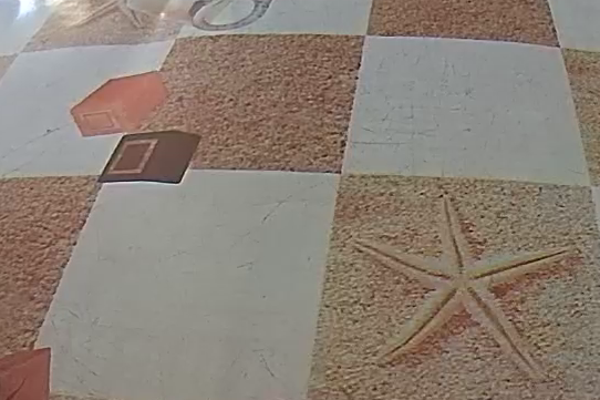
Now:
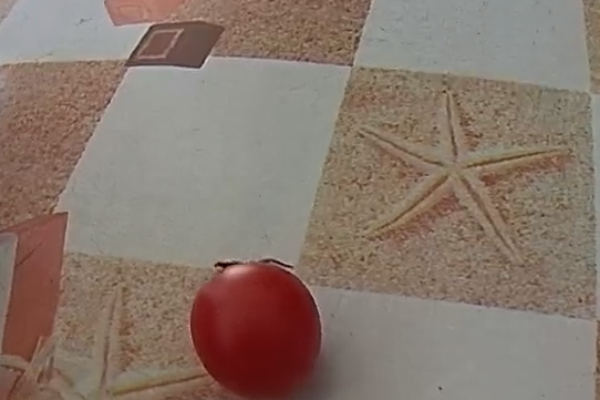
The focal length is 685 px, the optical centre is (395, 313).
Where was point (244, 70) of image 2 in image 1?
[226, 183]
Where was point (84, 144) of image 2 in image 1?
[61, 271]
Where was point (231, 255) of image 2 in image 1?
[235, 395]
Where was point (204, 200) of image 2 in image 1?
[196, 330]
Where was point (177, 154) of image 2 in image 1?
[163, 280]
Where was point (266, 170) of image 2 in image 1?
[260, 294]
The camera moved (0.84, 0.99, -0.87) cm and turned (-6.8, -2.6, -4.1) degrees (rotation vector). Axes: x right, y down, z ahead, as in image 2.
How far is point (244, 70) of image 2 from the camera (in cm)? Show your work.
Match in image 1: (226, 183)
Lens distortion: too large to triangulate
Depth ≈ 16.9 cm
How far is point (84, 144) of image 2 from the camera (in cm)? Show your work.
Match in image 1: (61, 271)
Lens distortion: too large to triangulate
Depth ≈ 15.7 cm
